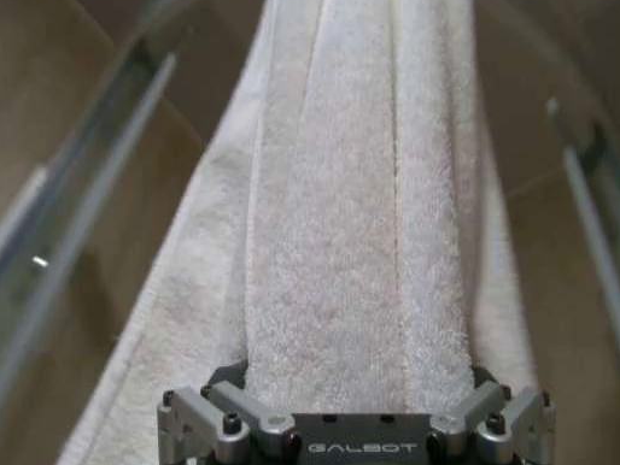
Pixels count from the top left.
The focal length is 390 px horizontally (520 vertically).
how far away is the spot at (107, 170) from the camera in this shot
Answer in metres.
0.412 m
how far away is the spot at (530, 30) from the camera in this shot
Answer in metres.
0.446 m
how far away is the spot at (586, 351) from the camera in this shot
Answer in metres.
0.755 m
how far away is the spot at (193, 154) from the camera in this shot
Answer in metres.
1.080 m
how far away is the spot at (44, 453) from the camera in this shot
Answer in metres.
0.662 m
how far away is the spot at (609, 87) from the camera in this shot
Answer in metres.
0.819 m
